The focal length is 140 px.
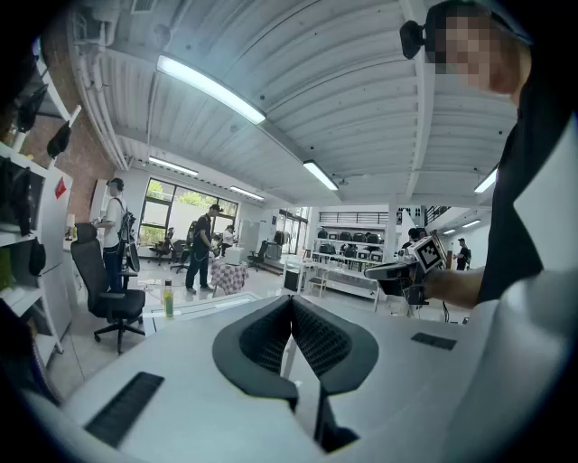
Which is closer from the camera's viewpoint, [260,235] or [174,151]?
[174,151]

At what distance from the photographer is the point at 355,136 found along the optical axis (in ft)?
5.882

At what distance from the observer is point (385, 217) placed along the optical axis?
20.828 feet

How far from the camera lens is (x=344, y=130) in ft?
5.711

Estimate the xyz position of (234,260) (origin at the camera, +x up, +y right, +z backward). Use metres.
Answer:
(-0.545, -0.983, -2.267)

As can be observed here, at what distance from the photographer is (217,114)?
1560mm

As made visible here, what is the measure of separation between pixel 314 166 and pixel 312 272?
3.019 m

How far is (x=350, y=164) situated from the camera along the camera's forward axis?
2.586 meters

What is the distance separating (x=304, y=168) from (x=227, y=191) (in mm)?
3732

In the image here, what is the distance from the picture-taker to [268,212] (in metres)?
6.360

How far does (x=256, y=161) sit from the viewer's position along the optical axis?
2976 millimetres

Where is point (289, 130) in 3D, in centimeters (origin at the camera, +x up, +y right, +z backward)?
(160.4, -1.9, -193.5)

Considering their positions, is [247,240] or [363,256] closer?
[363,256]

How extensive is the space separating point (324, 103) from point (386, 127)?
94.0 centimetres

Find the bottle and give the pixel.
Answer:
(169,299)

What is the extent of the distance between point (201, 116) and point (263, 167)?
184.2 centimetres

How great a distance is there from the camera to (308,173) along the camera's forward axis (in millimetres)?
3272

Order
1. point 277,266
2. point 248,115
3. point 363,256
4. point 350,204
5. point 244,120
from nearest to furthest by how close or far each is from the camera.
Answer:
1. point 248,115
2. point 244,120
3. point 363,256
4. point 350,204
5. point 277,266
